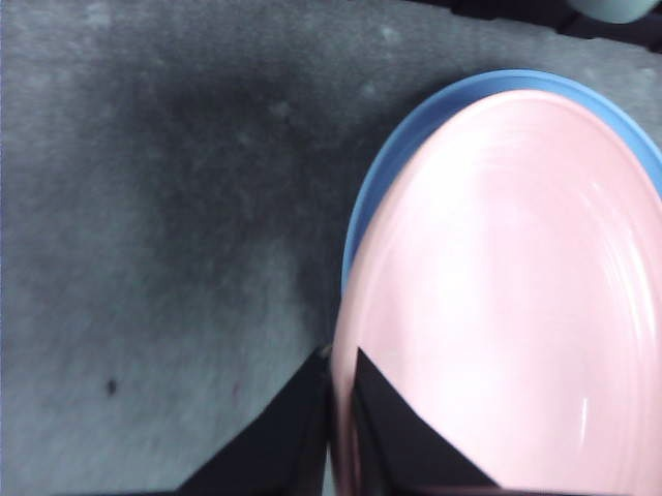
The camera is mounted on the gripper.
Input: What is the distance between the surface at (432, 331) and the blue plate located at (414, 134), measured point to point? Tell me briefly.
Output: 0.094 metres or so.
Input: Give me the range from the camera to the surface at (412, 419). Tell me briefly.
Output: Around 0.086 metres.
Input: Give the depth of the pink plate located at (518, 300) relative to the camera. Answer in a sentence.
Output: It's about 0.193 metres away.
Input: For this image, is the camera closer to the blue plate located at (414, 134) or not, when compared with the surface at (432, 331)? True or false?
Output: False
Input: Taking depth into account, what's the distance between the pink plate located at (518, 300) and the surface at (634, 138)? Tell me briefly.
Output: About 0.134 metres apart.
